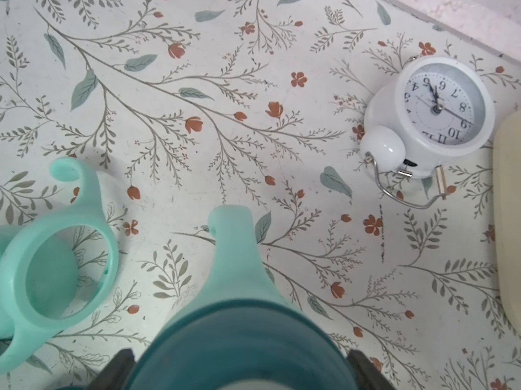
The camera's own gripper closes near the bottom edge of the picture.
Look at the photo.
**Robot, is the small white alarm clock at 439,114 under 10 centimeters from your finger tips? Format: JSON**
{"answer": false}

